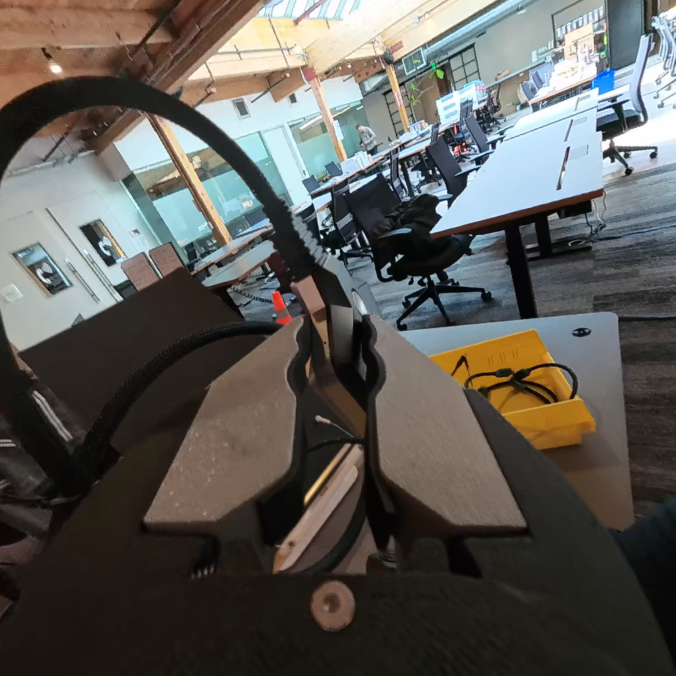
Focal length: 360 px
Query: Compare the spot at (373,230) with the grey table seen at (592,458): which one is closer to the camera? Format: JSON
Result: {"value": "grey table seen at (592,458)"}
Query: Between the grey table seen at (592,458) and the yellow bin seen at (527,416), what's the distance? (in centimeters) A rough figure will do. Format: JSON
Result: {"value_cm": 12}
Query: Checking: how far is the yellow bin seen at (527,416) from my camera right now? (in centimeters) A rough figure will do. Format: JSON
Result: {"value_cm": 54}
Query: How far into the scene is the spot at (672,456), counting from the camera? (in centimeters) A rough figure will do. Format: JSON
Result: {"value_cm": 122}
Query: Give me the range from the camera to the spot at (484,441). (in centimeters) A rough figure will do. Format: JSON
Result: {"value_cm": 8}
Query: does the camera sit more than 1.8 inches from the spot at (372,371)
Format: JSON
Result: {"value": true}
